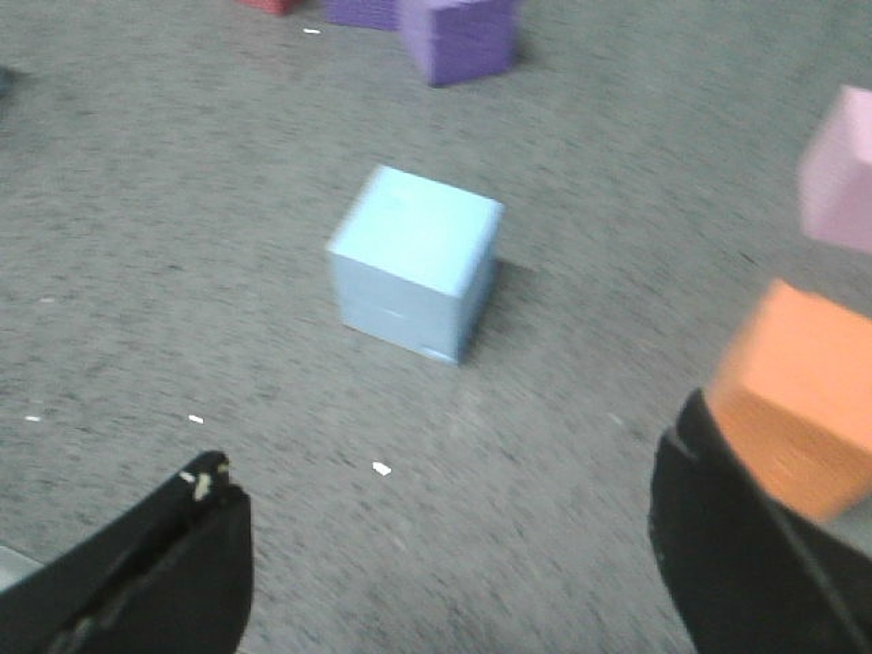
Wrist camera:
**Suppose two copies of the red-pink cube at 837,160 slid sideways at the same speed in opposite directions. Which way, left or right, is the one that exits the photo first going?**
right

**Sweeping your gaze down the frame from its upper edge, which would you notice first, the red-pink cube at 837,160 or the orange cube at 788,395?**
the red-pink cube

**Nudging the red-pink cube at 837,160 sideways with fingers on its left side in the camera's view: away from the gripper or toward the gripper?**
away from the gripper

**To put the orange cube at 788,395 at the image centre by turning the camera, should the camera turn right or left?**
right

